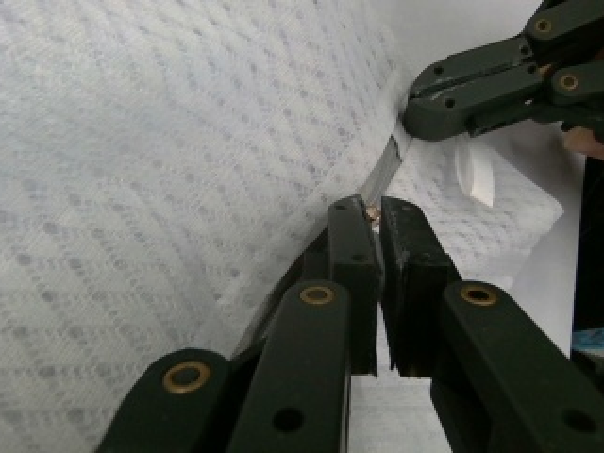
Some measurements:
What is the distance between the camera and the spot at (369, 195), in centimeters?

About 12.3 centimeters.

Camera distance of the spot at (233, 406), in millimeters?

Somewhere near 60 millimeters.

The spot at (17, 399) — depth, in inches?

2.9 inches.

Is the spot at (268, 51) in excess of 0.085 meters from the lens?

yes

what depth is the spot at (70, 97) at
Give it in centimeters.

8.8 centimeters, roughly.

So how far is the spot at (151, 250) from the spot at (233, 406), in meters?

I'd say 0.044 meters.

